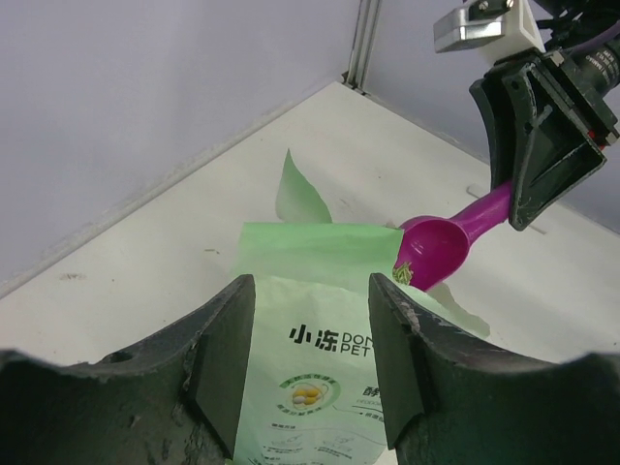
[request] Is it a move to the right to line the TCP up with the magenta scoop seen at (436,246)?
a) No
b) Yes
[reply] b)
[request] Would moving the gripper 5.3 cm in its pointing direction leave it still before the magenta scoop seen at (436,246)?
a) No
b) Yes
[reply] b)
